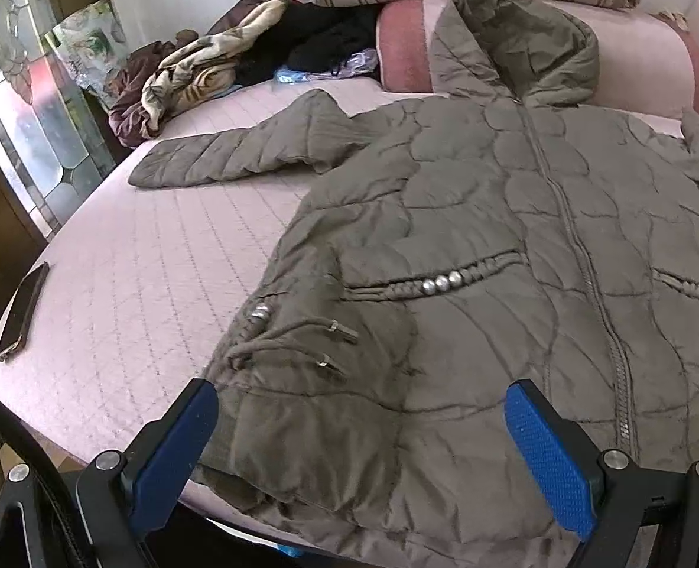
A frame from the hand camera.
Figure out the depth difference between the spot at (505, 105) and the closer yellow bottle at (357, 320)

not in view

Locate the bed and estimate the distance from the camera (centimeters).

(140, 263), 37.3 cm

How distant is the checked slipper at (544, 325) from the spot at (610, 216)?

checked slipper not found

